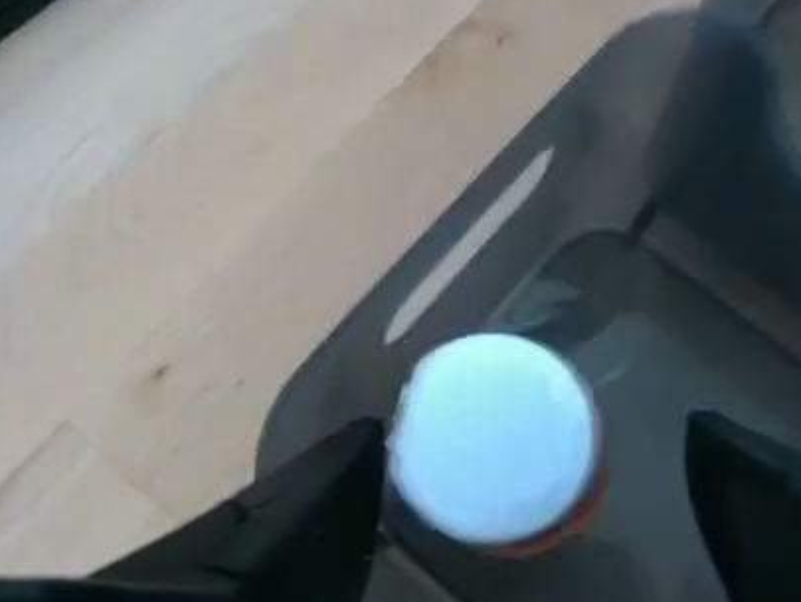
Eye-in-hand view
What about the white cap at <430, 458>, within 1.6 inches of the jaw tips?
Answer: yes
